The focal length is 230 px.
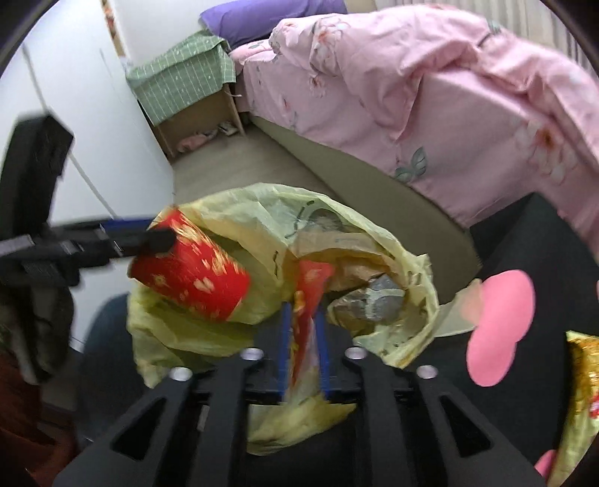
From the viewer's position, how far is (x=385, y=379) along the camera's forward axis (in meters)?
0.063

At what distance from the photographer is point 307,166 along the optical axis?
1.007 metres

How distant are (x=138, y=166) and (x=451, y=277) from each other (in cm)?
117.5

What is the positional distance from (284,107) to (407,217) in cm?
71.2

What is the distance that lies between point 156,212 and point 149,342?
0.849 m

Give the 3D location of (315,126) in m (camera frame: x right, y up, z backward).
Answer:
(0.051, 0.434, -0.718)

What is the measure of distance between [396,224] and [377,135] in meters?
0.249

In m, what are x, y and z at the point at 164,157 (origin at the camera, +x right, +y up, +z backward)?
(-0.920, 0.638, -1.284)

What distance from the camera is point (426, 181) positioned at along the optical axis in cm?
40.9

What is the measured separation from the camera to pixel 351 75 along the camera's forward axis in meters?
0.321

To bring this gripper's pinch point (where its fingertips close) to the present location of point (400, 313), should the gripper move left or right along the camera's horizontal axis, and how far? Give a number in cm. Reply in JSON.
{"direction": "right", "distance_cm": 6.2}

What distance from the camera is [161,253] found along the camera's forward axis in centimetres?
13.0

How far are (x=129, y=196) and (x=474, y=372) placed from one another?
88.2cm

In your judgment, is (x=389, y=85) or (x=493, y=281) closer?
(x=493, y=281)

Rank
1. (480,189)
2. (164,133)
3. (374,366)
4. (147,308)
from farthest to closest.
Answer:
1. (164,133)
2. (480,189)
3. (147,308)
4. (374,366)

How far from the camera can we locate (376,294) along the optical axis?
5.42 inches

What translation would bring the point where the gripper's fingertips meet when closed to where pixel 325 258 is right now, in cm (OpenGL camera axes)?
(1.6, 3.2, -2.8)

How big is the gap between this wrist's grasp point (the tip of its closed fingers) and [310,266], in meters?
0.035

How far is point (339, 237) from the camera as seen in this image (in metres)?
0.160

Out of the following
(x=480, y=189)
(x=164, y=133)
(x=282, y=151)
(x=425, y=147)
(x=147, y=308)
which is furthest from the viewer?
(x=164, y=133)

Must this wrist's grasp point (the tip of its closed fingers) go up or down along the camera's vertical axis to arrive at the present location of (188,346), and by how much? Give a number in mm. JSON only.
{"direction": "down", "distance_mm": 45}

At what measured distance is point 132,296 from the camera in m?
0.169

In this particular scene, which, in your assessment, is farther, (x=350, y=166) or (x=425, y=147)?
(x=350, y=166)

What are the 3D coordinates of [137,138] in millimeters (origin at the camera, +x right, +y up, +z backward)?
(-798, 552, -826)

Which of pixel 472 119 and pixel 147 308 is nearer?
pixel 147 308

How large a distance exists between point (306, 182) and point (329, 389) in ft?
3.295

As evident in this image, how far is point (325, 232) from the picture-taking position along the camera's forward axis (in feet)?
0.544
